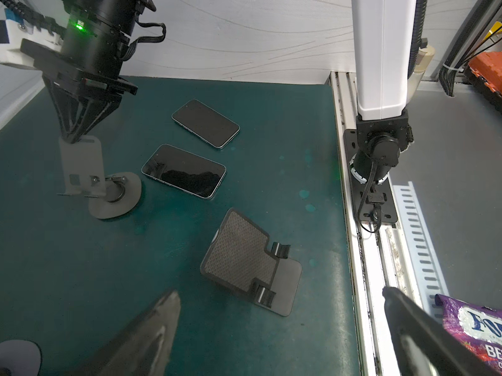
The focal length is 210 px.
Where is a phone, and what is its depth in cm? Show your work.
Location: (183, 170)
Edges: (177, 188), (190, 153)
Apparent size = sqrt((190 - 177)**2 + (188 - 153)**2) = 37 px
Real size ~ 7.1 cm
Depth = focal length * real size / apparent size = 210 * 7.1 / 37 = 40.3 cm
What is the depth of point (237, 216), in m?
0.23
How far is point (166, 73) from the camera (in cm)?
59.5
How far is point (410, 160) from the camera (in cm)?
42.0
